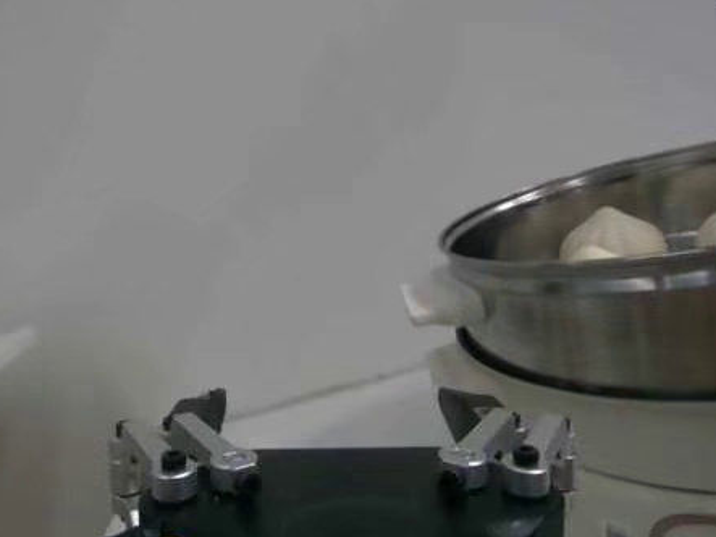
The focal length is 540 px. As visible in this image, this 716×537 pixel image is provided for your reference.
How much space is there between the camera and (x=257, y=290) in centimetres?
68.9

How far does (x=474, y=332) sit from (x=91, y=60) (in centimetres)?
55.4

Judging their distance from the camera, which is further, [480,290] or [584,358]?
[480,290]

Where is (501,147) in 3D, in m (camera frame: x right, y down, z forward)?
(0.173, -0.147, 0.677)

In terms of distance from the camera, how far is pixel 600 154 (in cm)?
68.8

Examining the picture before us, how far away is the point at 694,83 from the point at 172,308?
2.289 feet

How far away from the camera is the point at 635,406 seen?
0.930 feet

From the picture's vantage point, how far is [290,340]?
70.7 centimetres

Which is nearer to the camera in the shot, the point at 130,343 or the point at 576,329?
the point at 576,329

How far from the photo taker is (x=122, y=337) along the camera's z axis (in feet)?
2.25

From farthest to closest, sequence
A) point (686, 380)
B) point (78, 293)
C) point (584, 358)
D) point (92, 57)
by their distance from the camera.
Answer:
point (78, 293) > point (92, 57) > point (584, 358) > point (686, 380)

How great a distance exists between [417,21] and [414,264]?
0.29 m

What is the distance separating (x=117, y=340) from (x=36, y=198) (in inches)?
8.30

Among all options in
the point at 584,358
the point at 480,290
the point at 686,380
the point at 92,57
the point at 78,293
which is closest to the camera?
the point at 686,380

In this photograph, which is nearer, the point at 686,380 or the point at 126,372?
the point at 686,380

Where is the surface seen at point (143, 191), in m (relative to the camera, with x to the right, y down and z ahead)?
(-0.272, -0.097, 0.650)

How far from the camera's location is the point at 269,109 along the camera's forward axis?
64.4 centimetres

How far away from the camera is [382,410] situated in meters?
0.64

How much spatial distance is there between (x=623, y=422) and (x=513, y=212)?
0.22m

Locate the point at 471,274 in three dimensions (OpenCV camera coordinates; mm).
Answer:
(69, 4, 342)

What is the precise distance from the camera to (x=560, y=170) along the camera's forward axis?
0.69 metres

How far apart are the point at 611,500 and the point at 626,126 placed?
508 millimetres

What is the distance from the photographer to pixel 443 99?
0.66 m
